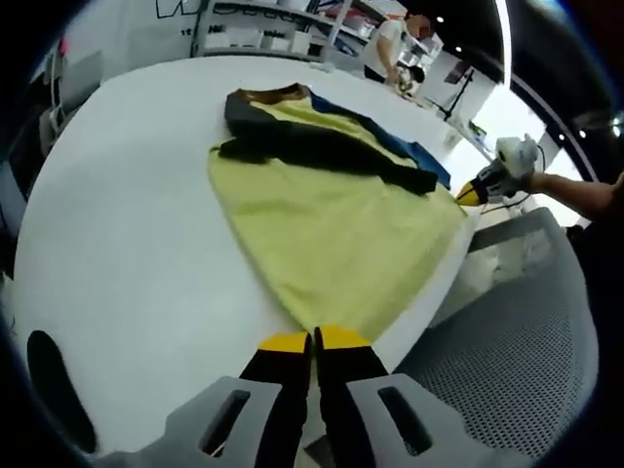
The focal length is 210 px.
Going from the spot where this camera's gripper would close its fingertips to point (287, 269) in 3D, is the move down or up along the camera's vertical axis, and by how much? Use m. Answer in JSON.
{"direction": "up", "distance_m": 0.025}

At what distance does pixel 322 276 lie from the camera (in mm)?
152

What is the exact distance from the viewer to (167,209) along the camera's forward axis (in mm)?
144

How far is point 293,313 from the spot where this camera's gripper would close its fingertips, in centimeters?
1.2

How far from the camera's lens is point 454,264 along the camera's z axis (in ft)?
0.723

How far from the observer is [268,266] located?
143mm

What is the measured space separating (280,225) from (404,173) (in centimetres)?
20.8

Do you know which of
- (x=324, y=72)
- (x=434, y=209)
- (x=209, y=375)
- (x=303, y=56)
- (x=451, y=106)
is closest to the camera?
(x=209, y=375)

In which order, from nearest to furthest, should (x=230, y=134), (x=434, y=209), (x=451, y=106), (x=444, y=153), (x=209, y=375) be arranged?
(x=209, y=375)
(x=230, y=134)
(x=434, y=209)
(x=444, y=153)
(x=451, y=106)

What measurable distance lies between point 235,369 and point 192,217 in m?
0.119

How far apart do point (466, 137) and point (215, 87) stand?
3515 millimetres

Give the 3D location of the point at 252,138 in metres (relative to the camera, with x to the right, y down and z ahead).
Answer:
(-0.072, -0.106, 0.207)

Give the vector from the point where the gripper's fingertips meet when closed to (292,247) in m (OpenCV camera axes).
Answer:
(-0.015, -0.040, 0.035)

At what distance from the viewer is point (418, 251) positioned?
20.6 centimetres

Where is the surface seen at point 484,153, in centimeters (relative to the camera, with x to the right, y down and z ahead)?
(265.7, -126.6, 228.8)

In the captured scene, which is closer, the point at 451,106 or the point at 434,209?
the point at 434,209

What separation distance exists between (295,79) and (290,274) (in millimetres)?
641

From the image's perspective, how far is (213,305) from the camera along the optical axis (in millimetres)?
117

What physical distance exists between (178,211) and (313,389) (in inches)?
6.67

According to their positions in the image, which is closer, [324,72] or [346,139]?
[346,139]

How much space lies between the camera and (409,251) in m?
0.200

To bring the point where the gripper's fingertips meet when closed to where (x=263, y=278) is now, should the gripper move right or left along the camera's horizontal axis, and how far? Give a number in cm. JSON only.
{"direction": "left", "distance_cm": 3.4}

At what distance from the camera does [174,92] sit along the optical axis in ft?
0.932

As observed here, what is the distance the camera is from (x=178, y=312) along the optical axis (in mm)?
106

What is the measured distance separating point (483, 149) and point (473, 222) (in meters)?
3.321

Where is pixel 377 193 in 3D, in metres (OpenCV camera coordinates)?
(0.075, -0.049, 0.241)

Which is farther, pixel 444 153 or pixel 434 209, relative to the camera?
pixel 444 153
